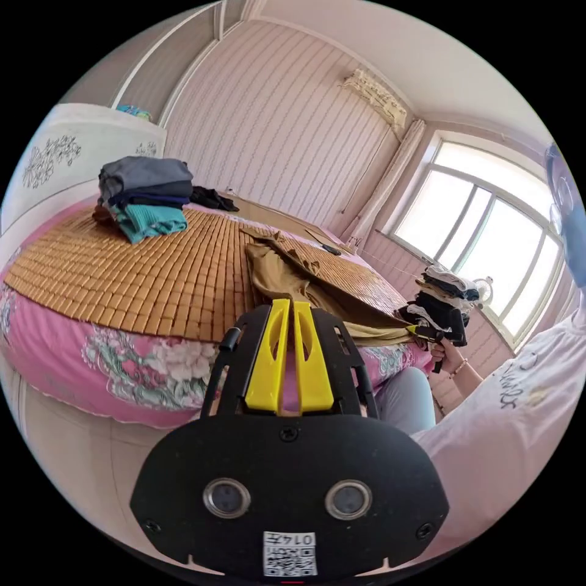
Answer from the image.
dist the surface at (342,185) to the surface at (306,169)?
Somewhere around 0.57 meters.
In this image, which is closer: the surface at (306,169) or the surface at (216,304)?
Should be the surface at (216,304).
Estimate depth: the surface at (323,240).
Approximately 1.59 meters.
